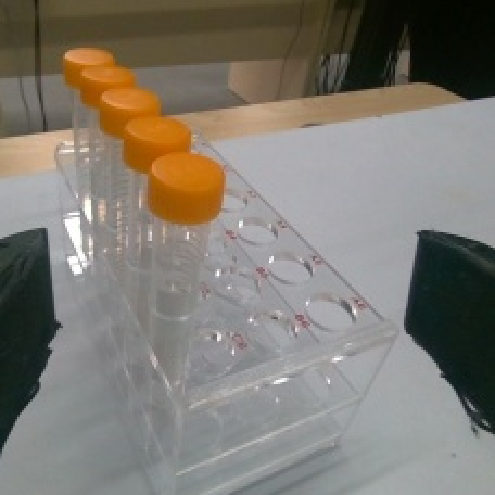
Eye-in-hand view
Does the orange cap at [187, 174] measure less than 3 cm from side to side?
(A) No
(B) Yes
B
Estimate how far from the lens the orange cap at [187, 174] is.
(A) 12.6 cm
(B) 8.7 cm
A
